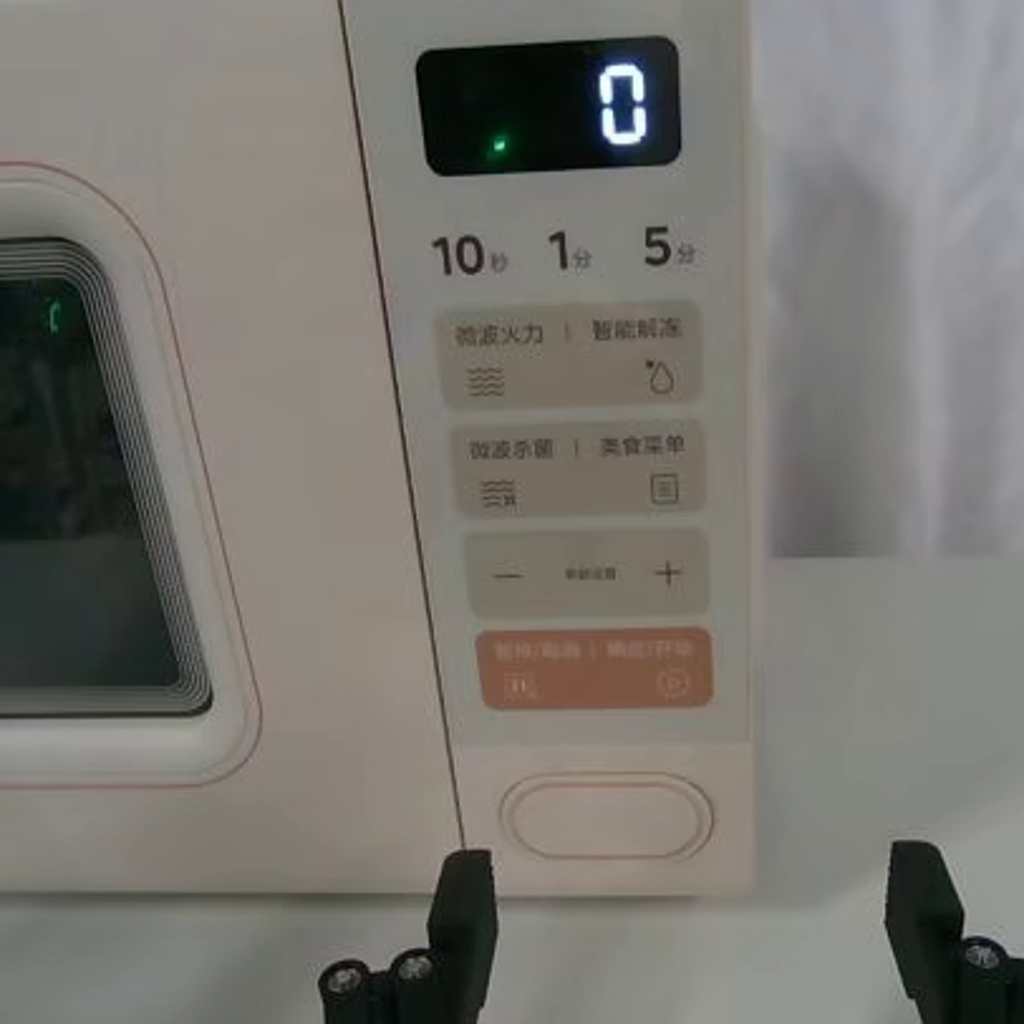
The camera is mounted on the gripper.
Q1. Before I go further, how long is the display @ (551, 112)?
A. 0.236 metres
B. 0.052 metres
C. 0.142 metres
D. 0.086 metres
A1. B. 0.052 metres

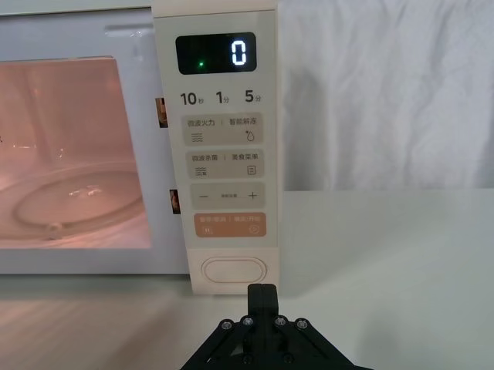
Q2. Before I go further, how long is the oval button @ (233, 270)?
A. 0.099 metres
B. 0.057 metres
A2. B. 0.057 metres

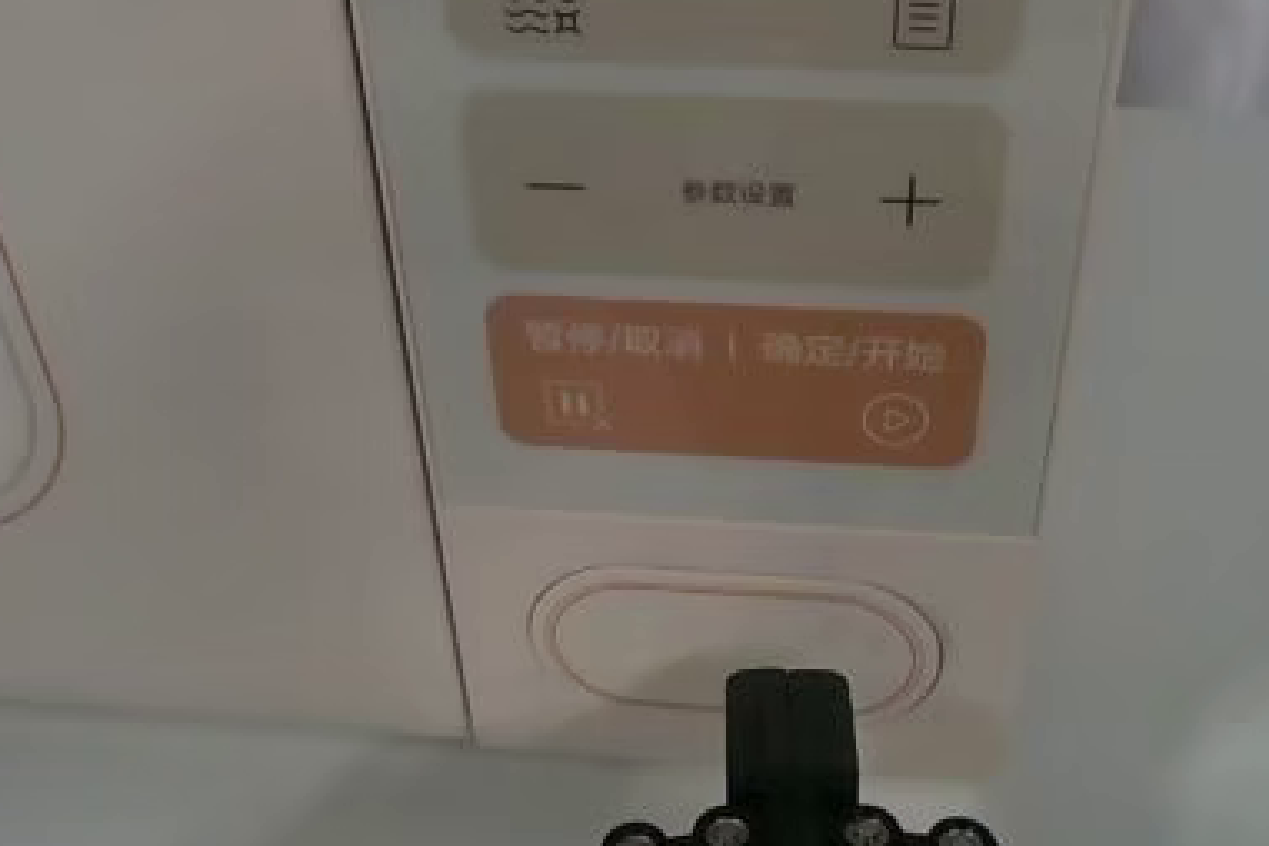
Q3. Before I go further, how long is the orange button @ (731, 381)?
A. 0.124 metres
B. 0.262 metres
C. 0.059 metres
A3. C. 0.059 metres

